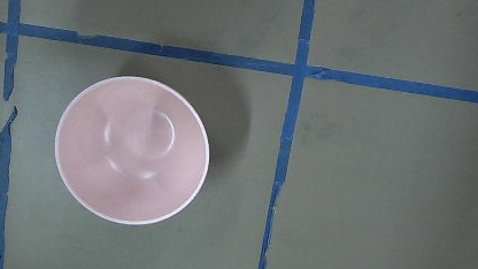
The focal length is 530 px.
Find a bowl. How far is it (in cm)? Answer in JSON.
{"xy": [132, 152], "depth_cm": 46.7}
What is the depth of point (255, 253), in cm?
48.7
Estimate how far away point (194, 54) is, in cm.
44.9
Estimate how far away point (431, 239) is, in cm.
48.0
